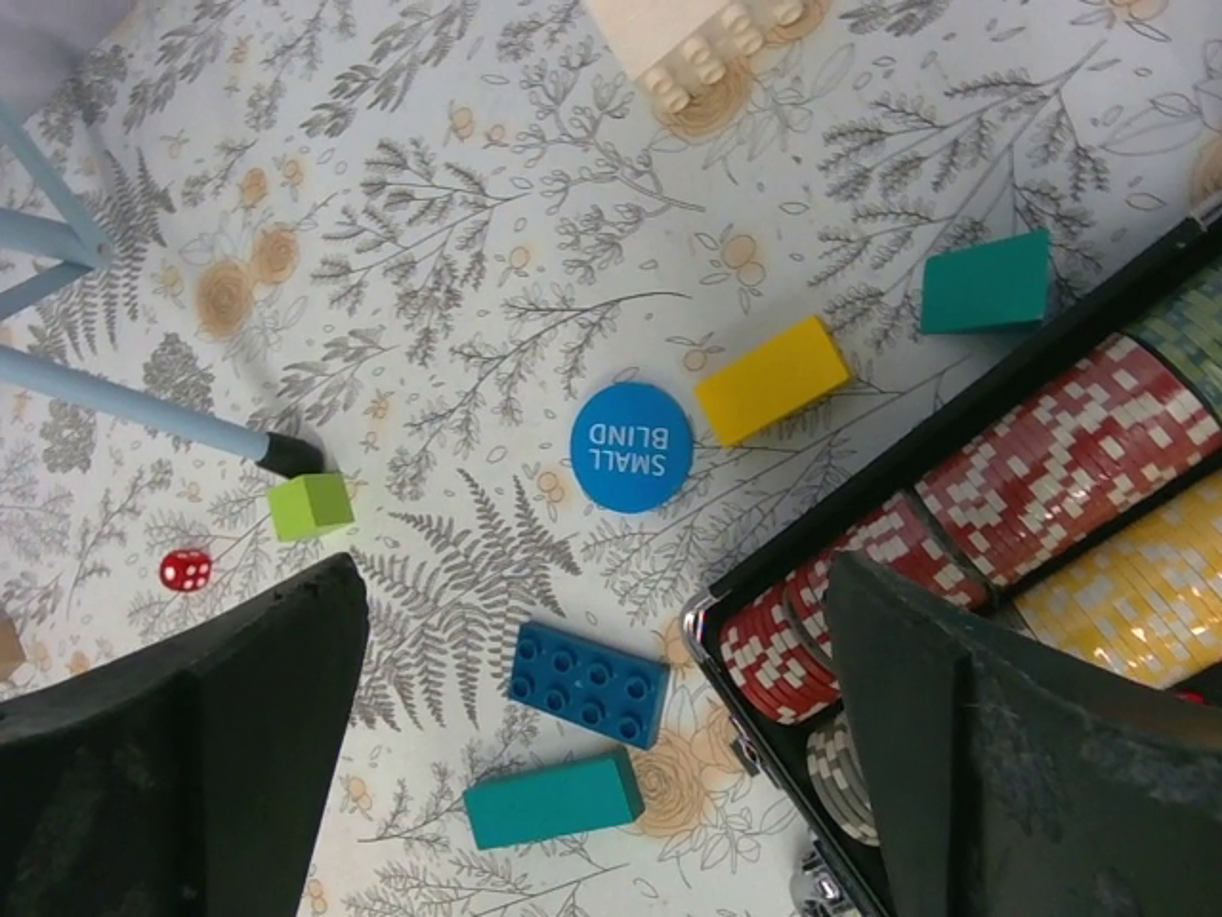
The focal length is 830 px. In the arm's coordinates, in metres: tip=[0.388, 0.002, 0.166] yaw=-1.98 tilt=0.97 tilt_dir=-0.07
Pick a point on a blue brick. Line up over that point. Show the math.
Blue brick: pixel (577, 679)
Spot straight below the gripper: (776, 528)
Offset right in the image ≈ -0.086 m
Offset up in the image ≈ -0.061 m
Image right, in the arm's axes = (cos(yaw), sin(yaw)) = (cos(-1.98), sin(-1.98)) = (-0.398, -0.917)
Image up, in the arm's axes = (-sin(yaw), cos(yaw)) = (0.917, -0.398)
Move = offset right * image right + offset up * image up = -0.086 * (-0.398, -0.917) + (-0.061) * (0.917, -0.398) = (-0.022, 0.103) m
Target = tip + move = (0.388, 0.002) + (-0.022, 0.103) = (0.366, 0.105) m
Length of the move = sqrt((-0.022)^2 + 0.103^2) = 0.105 m
Lined up already (within 0.02 m)? 0.105 >= 0.02, so no
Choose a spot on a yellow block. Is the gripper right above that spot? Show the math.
Yellow block: pixel (791, 371)
Spot straight below the gripper: (776, 528)
Offset right in the image ≈ 0.000 m
Offset up in the image ≈ 0.052 m
Image right, in the arm's axes = (cos(yaw), sin(yaw)) = (cos(-1.98), sin(-1.98)) = (-0.398, -0.917)
Image up, in the arm's axes = (-sin(yaw), cos(yaw)) = (0.917, -0.398)
Move = offset right * image right + offset up * image up = 0.000 * (-0.398, -0.917) + 0.052 * (0.917, -0.398) = (0.048, -0.021) m
Target = tip + move = (0.388, 0.002) + (0.048, -0.021) = (0.436, -0.019) m
Length of the move = sqrt(0.048^2 + (-0.021)^2) = 0.052 m
Lined up (within 0.02 m)? 0.052 >= 0.02, so no
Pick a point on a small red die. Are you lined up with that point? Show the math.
Small red die: pixel (184, 568)
Spot straight below the gripper: (776, 528)
Offset right in the image ≈ -0.306 m
Offset up in the image ≈ -0.027 m
Image right, in the arm's axes = (cos(yaw), sin(yaw)) = (cos(-1.98), sin(-1.98)) = (-0.398, -0.917)
Image up, in the arm's axes = (-sin(yaw), cos(yaw)) = (0.917, -0.398)
Move = offset right * image right + offset up * image up = -0.306 * (-0.398, -0.917) + (-0.027) * (0.917, -0.398) = (0.097, 0.291) m
Target = tip + move = (0.388, 0.002) + (0.097, 0.291) = (0.485, 0.293) m
Length of the move = sqrt(0.097^2 + 0.291^2) = 0.307 m
Lined up (within 0.02 m)? 0.307 >= 0.02, so no
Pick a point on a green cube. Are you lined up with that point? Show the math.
Green cube: pixel (308, 501)
Spot straight below the gripper: (776, 528)
Offset right in the image ≈ -0.211 m
Offset up in the image ≈ 0.008 m
Image right, in the arm's axes = (cos(yaw), sin(yaw)) = (cos(-1.98), sin(-1.98)) = (-0.398, -0.917)
Image up, in the arm's axes = (-sin(yaw), cos(yaw)) = (0.917, -0.398)
Move = offset right * image right + offset up * image up = -0.211 * (-0.398, -0.917) + 0.008 * (0.917, -0.398) = (0.091, 0.190) m
Target = tip + move = (0.388, 0.002) + (0.091, 0.190) = (0.479, 0.192) m
Length of the move = sqrt(0.091^2 + 0.190^2) = 0.211 m
Lined up (within 0.02 m)? 0.211 >= 0.02, so no
